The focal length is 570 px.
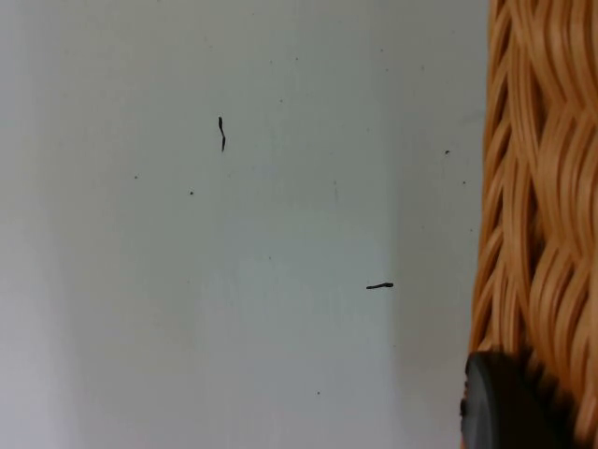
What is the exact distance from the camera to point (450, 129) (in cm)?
27.1

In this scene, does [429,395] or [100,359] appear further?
[429,395]

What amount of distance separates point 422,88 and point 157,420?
18.5 cm

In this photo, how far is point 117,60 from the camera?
21.8 cm

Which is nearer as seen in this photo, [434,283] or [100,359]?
[100,359]

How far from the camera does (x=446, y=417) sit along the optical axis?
0.29 metres

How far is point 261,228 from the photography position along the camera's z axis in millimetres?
242

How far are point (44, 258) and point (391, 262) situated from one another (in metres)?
0.15

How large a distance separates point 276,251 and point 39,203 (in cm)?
9.3

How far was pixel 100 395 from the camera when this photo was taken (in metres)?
0.23

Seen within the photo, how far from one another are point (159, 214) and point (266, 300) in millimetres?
58

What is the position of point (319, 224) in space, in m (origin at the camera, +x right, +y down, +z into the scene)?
(0.007, -0.005, 0.251)

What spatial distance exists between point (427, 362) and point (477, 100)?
0.13 m

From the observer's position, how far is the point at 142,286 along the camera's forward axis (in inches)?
9.03

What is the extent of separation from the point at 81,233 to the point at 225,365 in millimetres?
80

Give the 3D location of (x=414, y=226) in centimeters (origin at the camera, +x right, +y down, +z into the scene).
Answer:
(5.3, -0.4, 27.0)

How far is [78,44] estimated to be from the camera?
0.21 metres

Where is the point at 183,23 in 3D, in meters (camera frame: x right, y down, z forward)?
(-0.046, -0.082, 0.225)

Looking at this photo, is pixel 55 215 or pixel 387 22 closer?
pixel 55 215

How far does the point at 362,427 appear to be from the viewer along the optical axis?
0.27 m

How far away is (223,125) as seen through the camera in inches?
9.15
